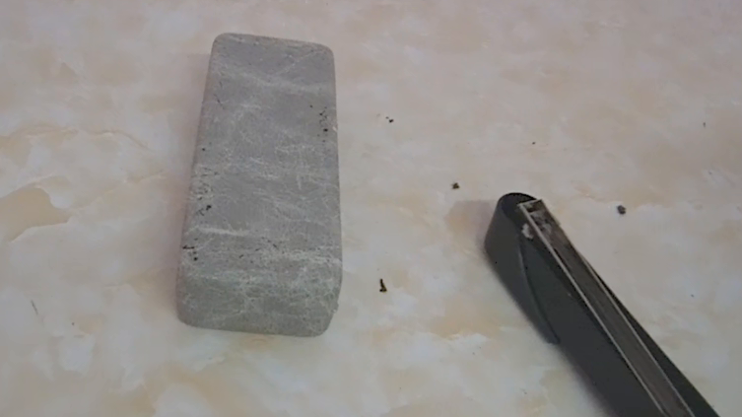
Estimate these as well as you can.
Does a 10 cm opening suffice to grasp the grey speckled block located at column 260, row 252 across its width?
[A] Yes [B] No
[A]
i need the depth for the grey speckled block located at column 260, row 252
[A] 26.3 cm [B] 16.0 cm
[A]
